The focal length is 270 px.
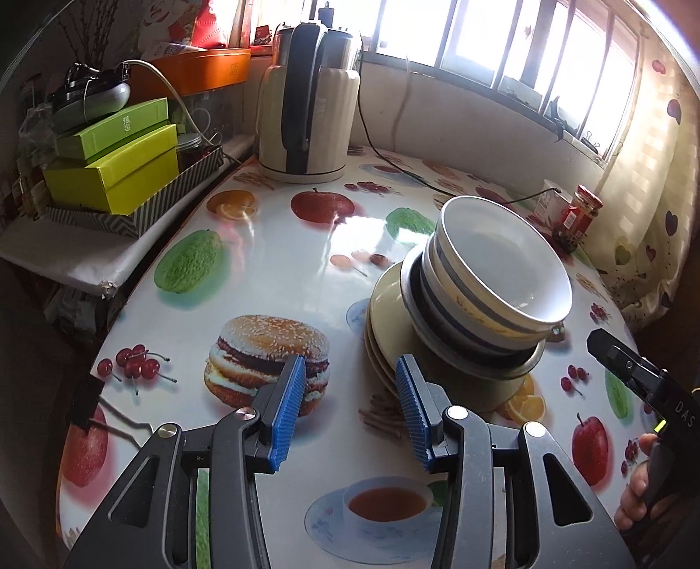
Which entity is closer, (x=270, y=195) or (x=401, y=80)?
(x=270, y=195)

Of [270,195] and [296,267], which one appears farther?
[270,195]

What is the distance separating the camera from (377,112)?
0.48 metres

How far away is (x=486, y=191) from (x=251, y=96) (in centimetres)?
56.3

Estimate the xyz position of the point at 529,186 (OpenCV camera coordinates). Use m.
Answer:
(0.473, -0.280, 0.545)

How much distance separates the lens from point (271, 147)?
0.34 meters

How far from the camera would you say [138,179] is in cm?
25.5

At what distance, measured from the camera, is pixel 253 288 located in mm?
232

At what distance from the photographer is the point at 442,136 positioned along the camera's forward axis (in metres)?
0.51

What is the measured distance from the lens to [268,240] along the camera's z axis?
27.5 cm

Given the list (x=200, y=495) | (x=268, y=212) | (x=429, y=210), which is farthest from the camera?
(x=429, y=210)

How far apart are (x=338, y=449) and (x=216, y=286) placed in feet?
0.57

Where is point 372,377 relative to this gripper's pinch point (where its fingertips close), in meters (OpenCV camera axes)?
(0.019, 0.029, 0.065)

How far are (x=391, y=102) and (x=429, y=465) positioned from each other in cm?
61.2

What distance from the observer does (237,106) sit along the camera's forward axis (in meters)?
0.46

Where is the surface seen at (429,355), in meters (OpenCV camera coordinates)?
(0.057, 0.043, 0.177)

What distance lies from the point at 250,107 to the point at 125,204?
39.0 centimetres

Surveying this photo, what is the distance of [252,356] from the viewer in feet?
0.63

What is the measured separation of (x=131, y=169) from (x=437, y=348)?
0.39 m

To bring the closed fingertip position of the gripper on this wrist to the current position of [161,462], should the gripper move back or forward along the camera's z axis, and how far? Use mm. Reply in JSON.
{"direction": "back", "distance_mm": 79}

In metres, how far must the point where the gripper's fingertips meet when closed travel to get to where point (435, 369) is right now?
0.07

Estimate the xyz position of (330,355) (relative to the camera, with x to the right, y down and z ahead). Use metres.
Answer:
(-0.014, 0.047, 0.203)

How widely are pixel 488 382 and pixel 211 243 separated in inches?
11.49

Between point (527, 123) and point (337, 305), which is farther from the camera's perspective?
point (527, 123)

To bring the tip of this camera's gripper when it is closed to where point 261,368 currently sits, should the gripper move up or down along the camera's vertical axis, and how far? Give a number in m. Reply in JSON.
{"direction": "down", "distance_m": 0.020}

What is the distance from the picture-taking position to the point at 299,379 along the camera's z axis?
4.27 inches

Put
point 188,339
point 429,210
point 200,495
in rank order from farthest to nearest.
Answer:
1. point 429,210
2. point 188,339
3. point 200,495
